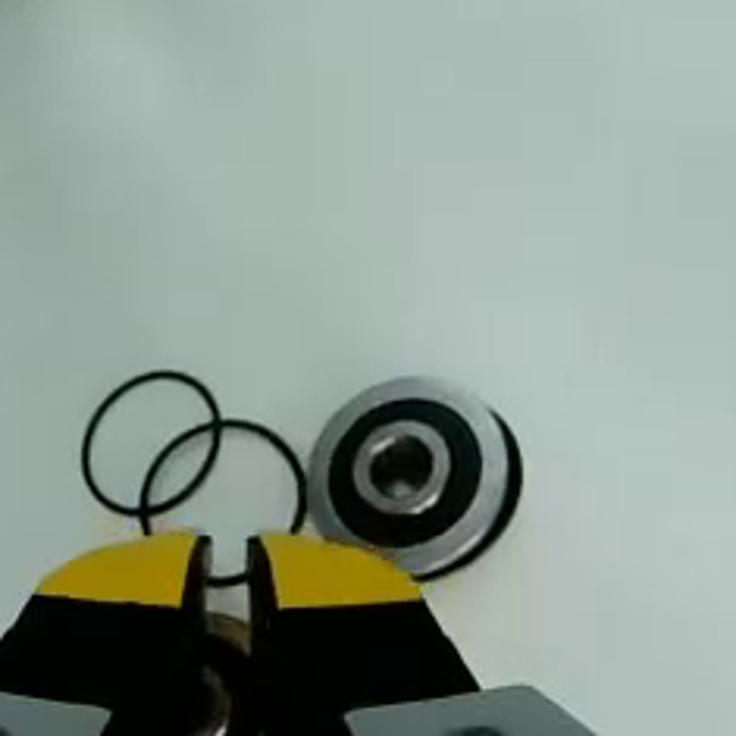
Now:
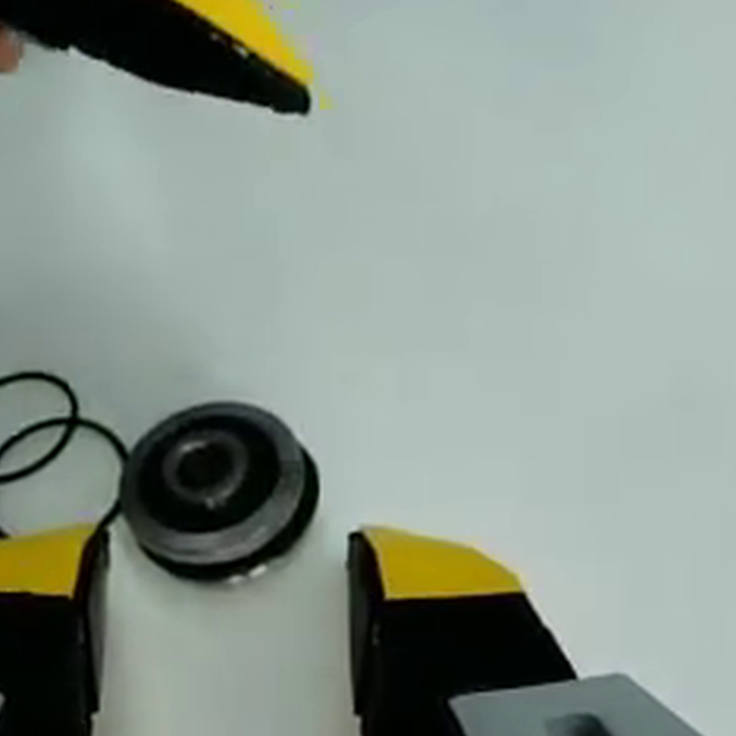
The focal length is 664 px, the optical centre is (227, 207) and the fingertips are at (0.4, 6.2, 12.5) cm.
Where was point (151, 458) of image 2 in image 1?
[337, 467]
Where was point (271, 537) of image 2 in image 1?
[484, 533]
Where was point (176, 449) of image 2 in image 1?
[364, 452]
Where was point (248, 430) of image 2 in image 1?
[435, 413]
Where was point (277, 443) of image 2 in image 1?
[469, 420]
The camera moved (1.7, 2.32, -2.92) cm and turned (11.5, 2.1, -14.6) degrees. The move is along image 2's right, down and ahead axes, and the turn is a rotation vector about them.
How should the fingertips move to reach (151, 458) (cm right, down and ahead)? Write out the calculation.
In image 1: (337, 467)
Lens distortion: noticeable, but triangulation still works here
With the camera's turn undone = (337, 467) rotated by (-11.5, -2.1, 14.6) degrees = (229, 653)
Shift in y = 653 - 458 = 195 px
Pixels from centre = 653 - 207 = 446 px
Depth = (focal length × move down - pixels from centre × move ahead) / shift = (664 × 2.32 - 446 × (-2.92)) / 195 = (1540.48 - (-1302.32)) / 195 = 2842.8 / 195 = 14.6 cm
Right of the camera ≈ -1.8 cm
Down from the camera ≈ 5.9 cm
From the fingertips = (right, down, depth) - fingertips = (-1.8, 5.9, 14.6) - (0.4, 6.2, 12.5) = (-2.2, -0.3, 2.1) cm
Would closing now pinch that exact spot? no
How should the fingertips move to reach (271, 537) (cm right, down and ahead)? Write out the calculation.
In image 1: (484, 533)
Lens distortion: too large to triangulate
Depth by eye ≈ 12.1 cm
Right of the camera ≈ 0.9 cm
Down from the camera ≈ 6.6 cm
From the fingertips = (right, down, depth) - fingertips = (0.9, 6.6, 12.1) - (0.4, 6.2, 12.5) = (0.5, 0.4, -0.4) cm
Would closing now pinch that exact spot? yes
